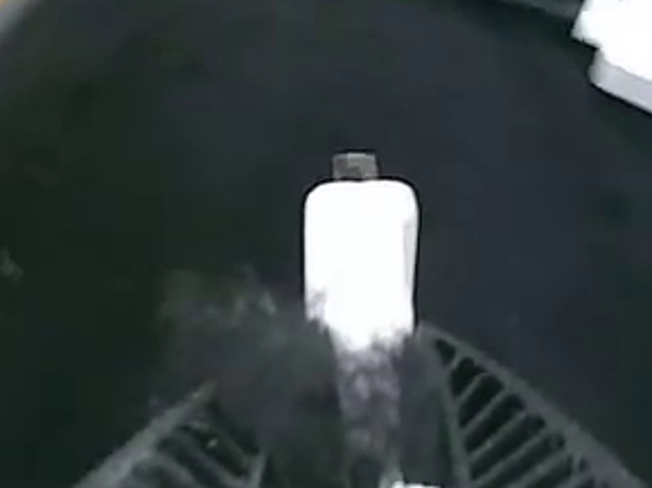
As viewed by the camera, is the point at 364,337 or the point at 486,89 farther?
the point at 486,89

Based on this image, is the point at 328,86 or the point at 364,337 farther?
the point at 328,86

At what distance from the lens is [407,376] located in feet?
0.413

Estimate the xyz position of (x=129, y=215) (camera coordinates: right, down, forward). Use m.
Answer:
(-0.043, -0.006, 0.231)

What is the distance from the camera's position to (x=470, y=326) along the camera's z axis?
226 mm

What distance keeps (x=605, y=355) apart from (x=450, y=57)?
77 mm

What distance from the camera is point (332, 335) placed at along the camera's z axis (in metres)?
0.128

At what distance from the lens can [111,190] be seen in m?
0.232

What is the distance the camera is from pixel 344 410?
127 millimetres

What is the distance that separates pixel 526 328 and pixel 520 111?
0.165 ft

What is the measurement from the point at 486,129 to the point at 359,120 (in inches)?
1.15

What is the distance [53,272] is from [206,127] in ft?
0.149

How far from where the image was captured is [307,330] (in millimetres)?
126

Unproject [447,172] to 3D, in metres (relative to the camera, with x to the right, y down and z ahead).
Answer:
(0.028, -0.016, 0.232)

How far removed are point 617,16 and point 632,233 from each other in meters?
0.049

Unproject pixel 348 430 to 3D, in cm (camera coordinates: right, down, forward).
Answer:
(0.3, 2.3, 12.7)

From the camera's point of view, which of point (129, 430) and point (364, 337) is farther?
point (129, 430)

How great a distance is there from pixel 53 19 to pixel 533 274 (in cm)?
12.3

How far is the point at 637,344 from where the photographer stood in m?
0.225

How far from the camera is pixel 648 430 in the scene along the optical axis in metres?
0.222

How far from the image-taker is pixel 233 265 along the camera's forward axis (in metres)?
0.229
